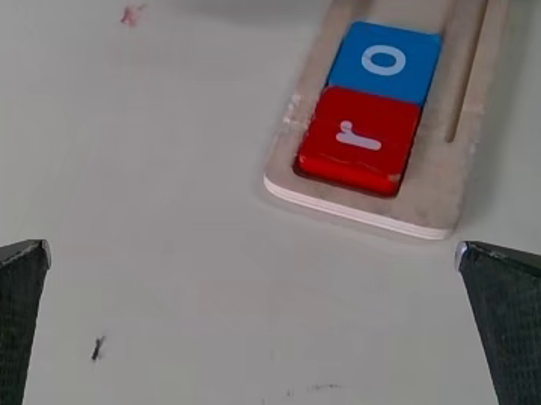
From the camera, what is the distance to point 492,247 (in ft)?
0.328

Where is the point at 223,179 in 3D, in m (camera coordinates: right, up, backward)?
(-0.015, 0.007, -0.187)

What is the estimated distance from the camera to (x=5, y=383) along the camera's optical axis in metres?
0.077

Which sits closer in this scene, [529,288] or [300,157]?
[529,288]

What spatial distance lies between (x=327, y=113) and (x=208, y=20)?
68 mm

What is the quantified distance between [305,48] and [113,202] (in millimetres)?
88

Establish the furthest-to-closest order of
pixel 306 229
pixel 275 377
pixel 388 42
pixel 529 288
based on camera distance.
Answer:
1. pixel 388 42
2. pixel 306 229
3. pixel 275 377
4. pixel 529 288

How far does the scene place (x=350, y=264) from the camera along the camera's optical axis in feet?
0.569

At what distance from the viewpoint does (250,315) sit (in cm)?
16.5

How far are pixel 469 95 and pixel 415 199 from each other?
0.145 ft

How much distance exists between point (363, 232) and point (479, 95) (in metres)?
0.061

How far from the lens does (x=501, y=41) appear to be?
212 mm

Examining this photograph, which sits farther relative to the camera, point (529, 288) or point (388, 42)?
point (388, 42)

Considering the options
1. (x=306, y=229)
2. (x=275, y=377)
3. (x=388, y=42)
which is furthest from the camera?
(x=388, y=42)

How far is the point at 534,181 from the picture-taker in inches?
7.21

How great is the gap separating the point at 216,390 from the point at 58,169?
8.9 cm

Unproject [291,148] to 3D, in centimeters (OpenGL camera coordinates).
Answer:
(0.6, 1.7, -18.7)

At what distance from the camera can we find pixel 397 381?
0.155 m

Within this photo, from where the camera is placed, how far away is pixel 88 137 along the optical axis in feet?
0.640

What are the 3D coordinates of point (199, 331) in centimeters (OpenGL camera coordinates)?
(-1.9, -3.5, -16.1)

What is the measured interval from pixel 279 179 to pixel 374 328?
0.051m

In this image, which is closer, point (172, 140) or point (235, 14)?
point (172, 140)

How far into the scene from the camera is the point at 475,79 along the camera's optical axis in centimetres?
20.1
